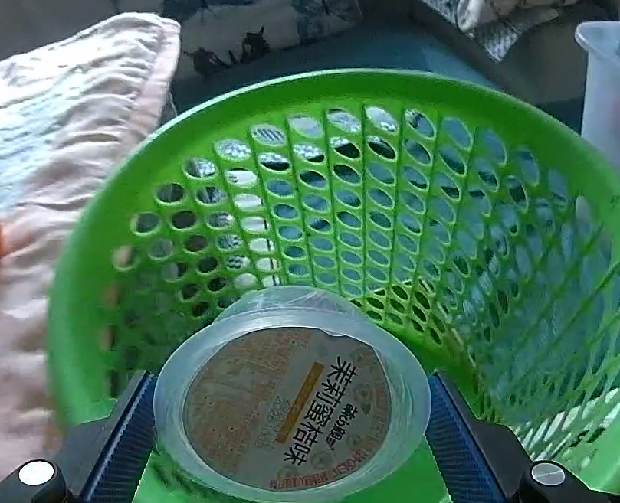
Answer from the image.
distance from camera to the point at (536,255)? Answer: Maybe 25.8 centimeters.
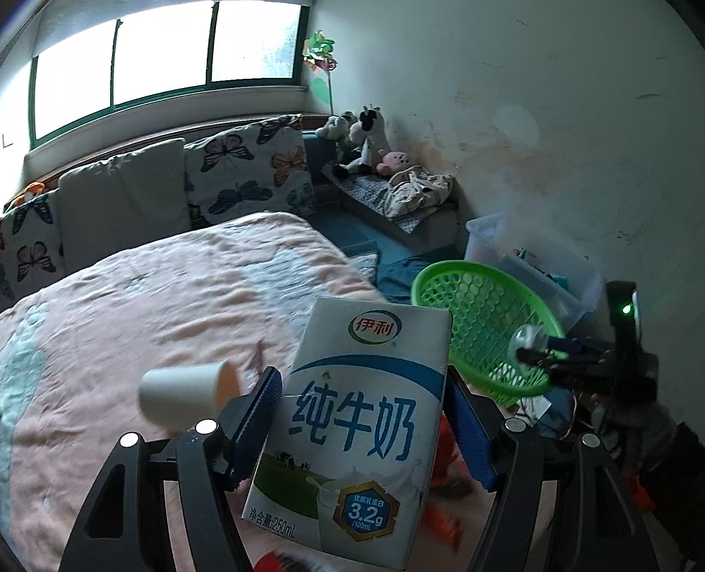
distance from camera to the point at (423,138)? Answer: Maybe 112.7 centimeters.
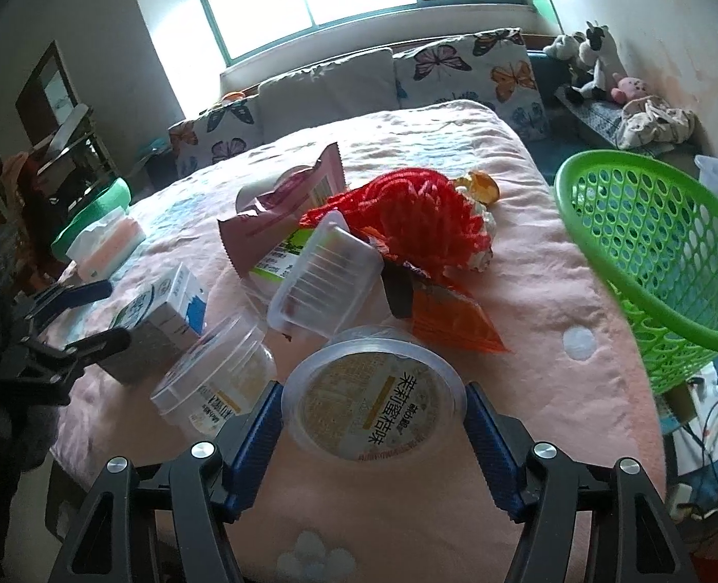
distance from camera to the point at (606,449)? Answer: Maybe 10.3 centimeters.
